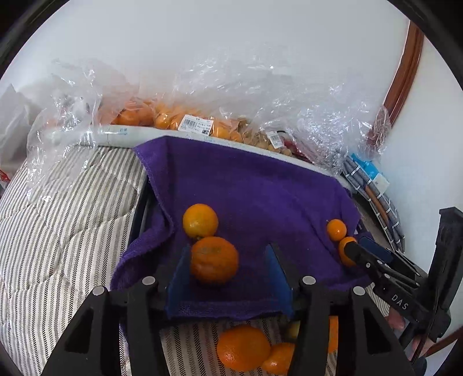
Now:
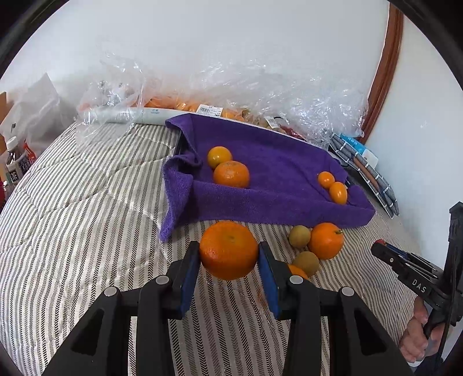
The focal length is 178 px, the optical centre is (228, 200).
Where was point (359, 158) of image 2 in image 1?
[371, 186]
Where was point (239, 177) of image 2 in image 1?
[225, 271]
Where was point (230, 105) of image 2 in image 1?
[224, 116]
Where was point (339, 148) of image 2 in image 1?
[350, 172]
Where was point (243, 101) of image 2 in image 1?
[240, 111]
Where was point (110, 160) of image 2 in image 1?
[64, 218]
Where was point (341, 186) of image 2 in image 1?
hidden
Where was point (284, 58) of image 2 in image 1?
[295, 57]
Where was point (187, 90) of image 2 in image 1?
[171, 95]
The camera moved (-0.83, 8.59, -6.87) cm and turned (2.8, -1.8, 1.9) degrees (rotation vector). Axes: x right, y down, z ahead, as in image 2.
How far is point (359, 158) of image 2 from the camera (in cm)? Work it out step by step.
In image 1: (371, 186)
Lens distortion: too large to triangulate
Depth ≈ 37.3 cm
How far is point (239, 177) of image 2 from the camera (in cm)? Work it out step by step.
In image 1: (225, 271)
Lens distortion: small
With the camera's turn undone = (225, 271) rotated by (-2.8, 1.8, -1.9) degrees = (233, 281)
Parallax in y = 281 - 177 = 104 px
Pixels from centre = 281 - 200 = 81 px
Depth = (focal length · move down - pixels from centre · move ahead) / parallax = (178 · 8.59 - 81 · (-6.87)) / 104 = (1529.02 - (-556.47)) / 104 = 2085.49 / 104 = 20.1 cm
